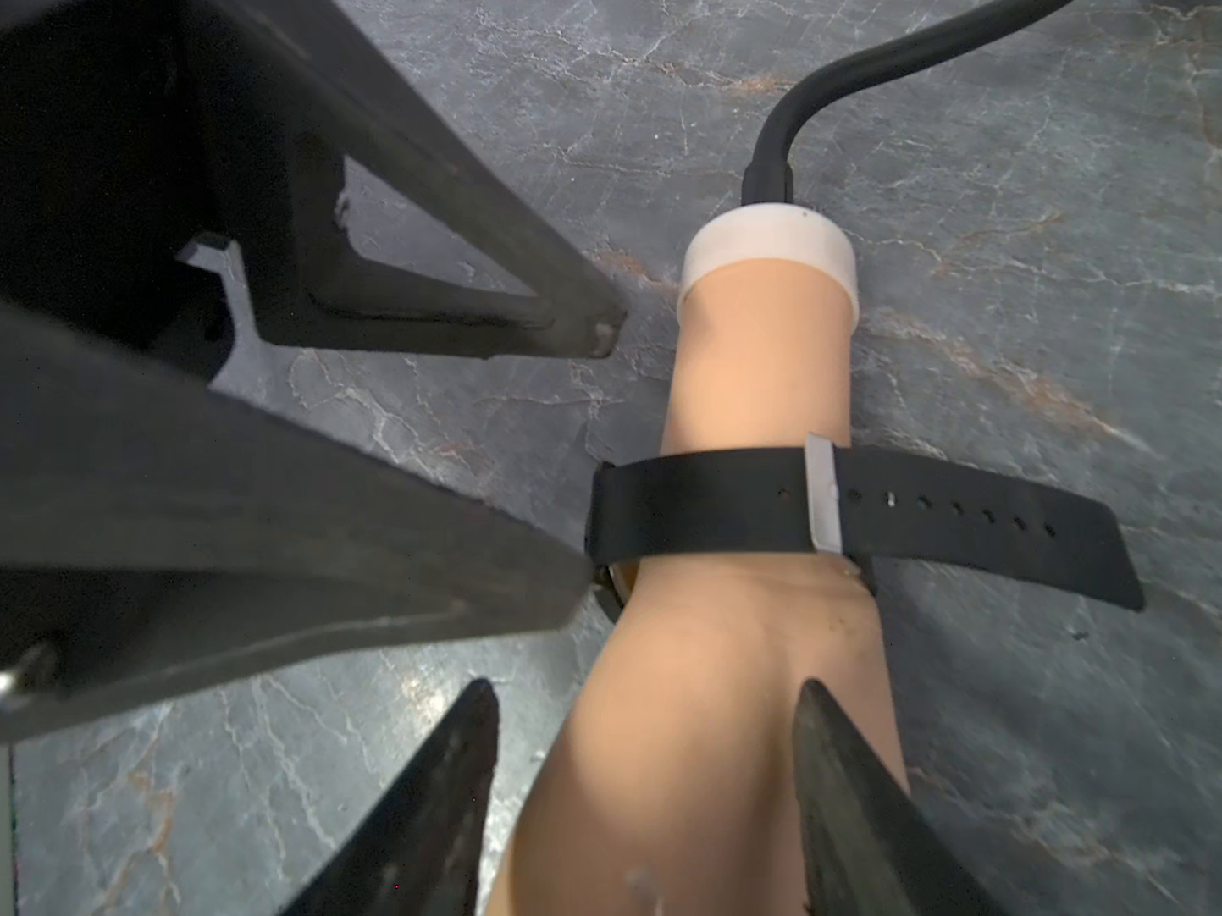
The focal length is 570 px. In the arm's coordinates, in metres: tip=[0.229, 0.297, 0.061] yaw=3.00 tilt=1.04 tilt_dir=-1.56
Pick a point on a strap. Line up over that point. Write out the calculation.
Strap: at (707, 502)
Going straight down, the gripper lands at: (644, 719)
Offset right in the image: about 0.014 m
Offset up in the image: about 0.032 m
Image right, in the arm's axes = (cos(yaw), sin(yaw)) = (cos(3.00), sin(3.00)) = (-0.990, 0.141)
Image up, in the arm's axes = (-sin(yaw), cos(yaw)) = (-0.141, -0.990)
Move = offset right * image right + offset up * image up = 0.014 * (-0.990, 0.141) + 0.032 * (-0.141, -0.990) = (-0.018, -0.030) m
Target = tip + move = (0.229, 0.297) + (-0.018, -0.030) = (0.211, 0.267) m
Distance to move = sqrt((-0.018)^2 + (-0.030)^2) = 0.035 m
Lined up before moving (within 0.02 m)? 0.035 >= 0.02, so no
